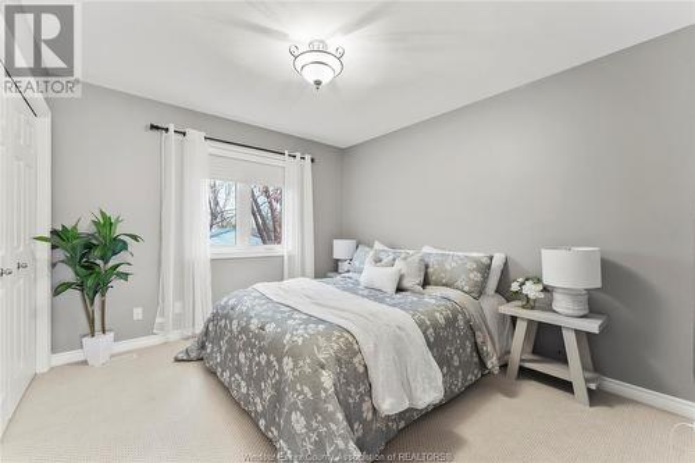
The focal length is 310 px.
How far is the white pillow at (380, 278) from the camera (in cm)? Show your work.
Edge pixels: (359, 279), (399, 279)
Physical size ≈ 37.5 cm
Size in pixels = 399 − 359 = 40 px
Distance = focal length × physical size / size in pixels = 310 × 37.5 / 40 = 290.6 cm
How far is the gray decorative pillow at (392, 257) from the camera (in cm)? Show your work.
Edge pixels: (370, 252), (410, 253)
Physical size ≈ 42.8 cm
Size in pixels = √((410 − 370)² + (253 − 252)²) = 40 px
Distance = focal length × physical size / size in pixels = 310 × 42.8 / 40 = 331.7 cm
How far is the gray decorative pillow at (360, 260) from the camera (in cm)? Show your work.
Edge pixels: (365, 245), (353, 272)
Physical size ≈ 37.7 cm
Size in pixels = √((365 − 353)² + (272 − 245)²) = 30 px
Distance = focal length × physical size / size in pixels = 310 × 37.7 / 30 = 389.6 cm
